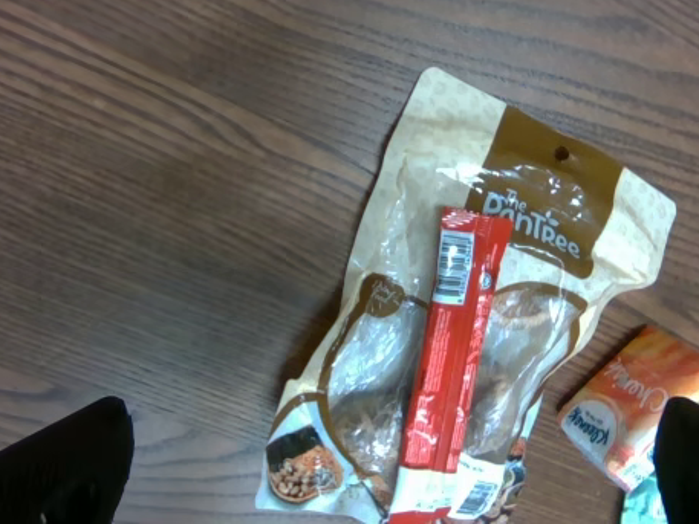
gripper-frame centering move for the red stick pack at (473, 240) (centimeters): right: 4; down: 2
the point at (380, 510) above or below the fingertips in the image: below
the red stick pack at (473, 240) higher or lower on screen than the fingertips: higher
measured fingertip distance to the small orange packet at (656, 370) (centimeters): 21
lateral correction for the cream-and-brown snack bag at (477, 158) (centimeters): right: 4
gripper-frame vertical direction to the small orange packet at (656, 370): down
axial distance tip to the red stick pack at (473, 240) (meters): 0.13
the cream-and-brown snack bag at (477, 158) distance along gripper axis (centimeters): 15
